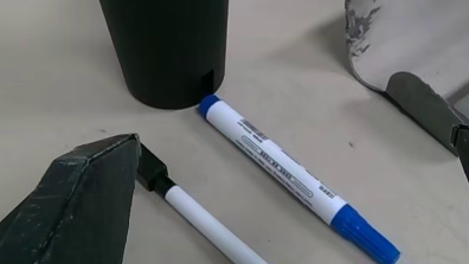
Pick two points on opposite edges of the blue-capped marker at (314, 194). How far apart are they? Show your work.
Real size ≈ 12.0 cm
Endpoints: (203, 101), (396, 262)
Size in pixels = √((396 - 203)² + (262 - 101)²) = 251 px
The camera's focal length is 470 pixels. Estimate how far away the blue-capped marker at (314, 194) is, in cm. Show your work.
Distance from the camera = focal length × real size / size in pixels = 470 × 12.0 / 251 = 22.5 cm
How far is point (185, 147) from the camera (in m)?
0.239
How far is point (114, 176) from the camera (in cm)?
8.8
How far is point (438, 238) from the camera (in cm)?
21.0
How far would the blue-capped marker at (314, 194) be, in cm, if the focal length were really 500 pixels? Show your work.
Distance from the camera = focal length × real size / size in pixels = 500 × 12.0 / 251 = 23.9 cm
